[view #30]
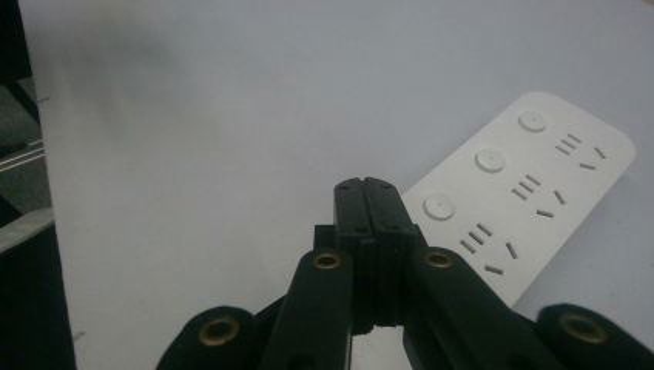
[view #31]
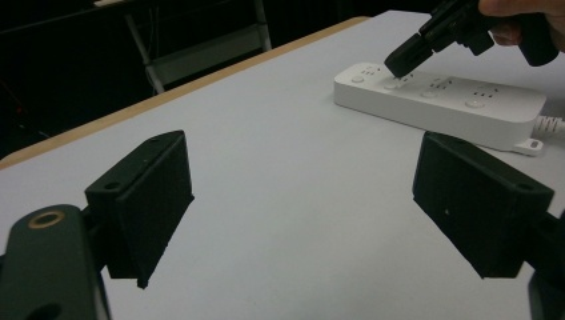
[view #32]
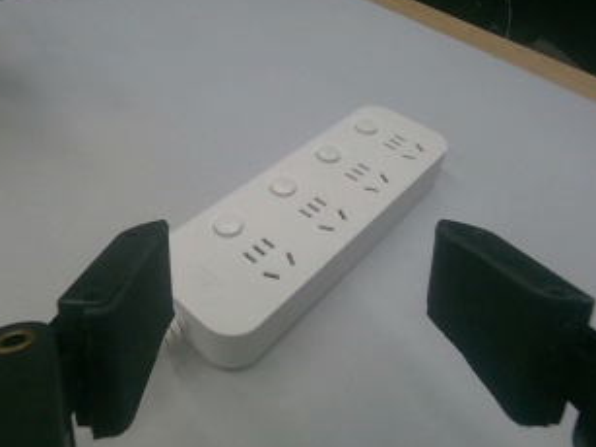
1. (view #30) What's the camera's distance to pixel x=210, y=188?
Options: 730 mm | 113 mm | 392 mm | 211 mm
211 mm
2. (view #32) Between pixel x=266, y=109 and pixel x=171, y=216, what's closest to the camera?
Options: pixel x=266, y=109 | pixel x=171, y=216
pixel x=171, y=216
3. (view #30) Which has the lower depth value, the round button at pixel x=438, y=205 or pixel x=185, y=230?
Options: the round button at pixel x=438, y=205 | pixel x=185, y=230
the round button at pixel x=438, y=205
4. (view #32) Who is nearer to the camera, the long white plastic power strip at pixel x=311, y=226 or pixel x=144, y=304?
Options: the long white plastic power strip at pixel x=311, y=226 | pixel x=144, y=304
pixel x=144, y=304
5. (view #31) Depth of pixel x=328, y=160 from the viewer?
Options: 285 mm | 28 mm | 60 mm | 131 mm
285 mm
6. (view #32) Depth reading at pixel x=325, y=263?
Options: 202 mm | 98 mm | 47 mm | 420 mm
202 mm
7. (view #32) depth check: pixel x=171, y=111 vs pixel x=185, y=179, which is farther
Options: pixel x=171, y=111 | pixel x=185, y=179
pixel x=171, y=111
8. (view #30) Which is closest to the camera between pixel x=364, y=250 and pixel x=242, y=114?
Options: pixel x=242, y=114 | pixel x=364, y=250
pixel x=364, y=250
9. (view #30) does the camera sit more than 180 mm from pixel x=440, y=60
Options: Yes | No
Yes
